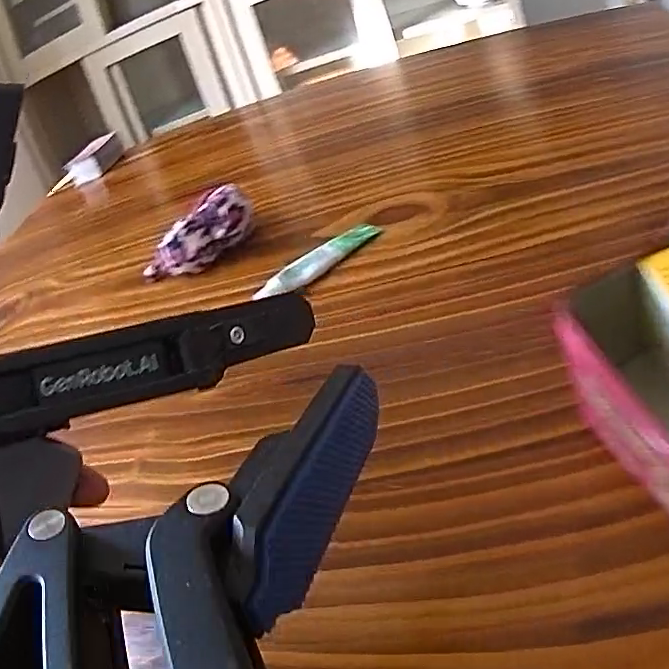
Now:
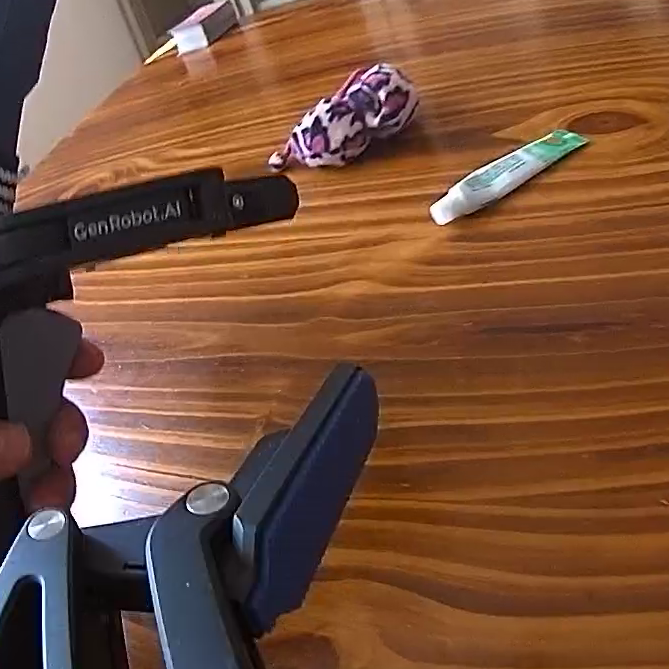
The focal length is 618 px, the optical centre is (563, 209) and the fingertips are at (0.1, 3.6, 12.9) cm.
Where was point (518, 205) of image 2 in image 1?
[322, 287]
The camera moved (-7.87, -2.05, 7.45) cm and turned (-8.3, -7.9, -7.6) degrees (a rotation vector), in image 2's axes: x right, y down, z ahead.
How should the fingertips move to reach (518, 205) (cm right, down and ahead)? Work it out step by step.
In image 1: (322, 287)
Lens distortion: too large to triangulate
Depth ≈ 31.2 cm
Right of the camera = (x - centre x) * depth / focal length = (518 - 563) * 31.2 / 618 = -2.3 cm
Down from the camera = (y - centre y) * depth / focal length = (205 - 209) * 31.2 / 618 = -0.2 cm
Offset = (right, down, depth) - fingertips = (-2.3, -0.2, 31.2) - (0.1, 3.6, 12.9) = (-2.4, -3.8, 18.3) cm
Between the fingers? no
